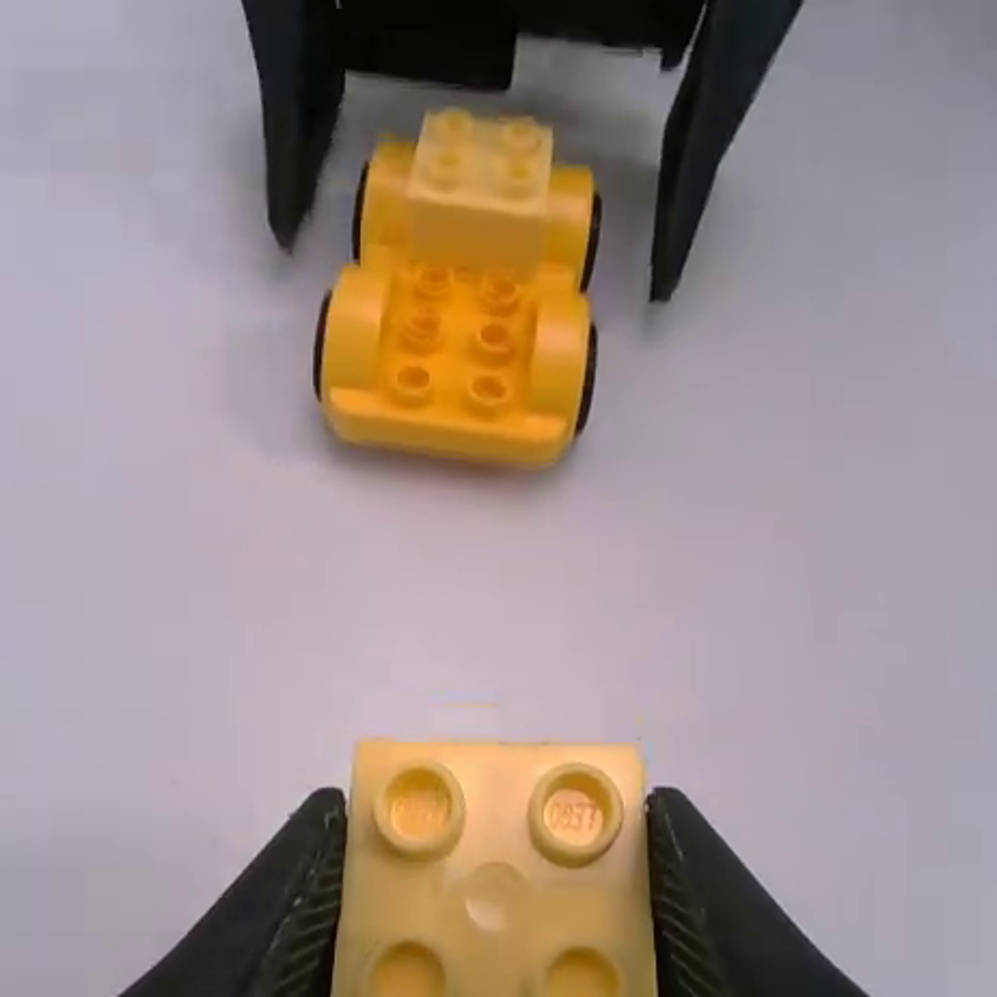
[request] Someone ordered these by distance from the lens, farthest first: the yellow car, then the block located at (x=495, y=916). Is that correct or wrong?
[reply] correct
[request] Would it be a mistake to say the yellow car is farther from the camera than the block located at (x=495, y=916)?
[reply] no
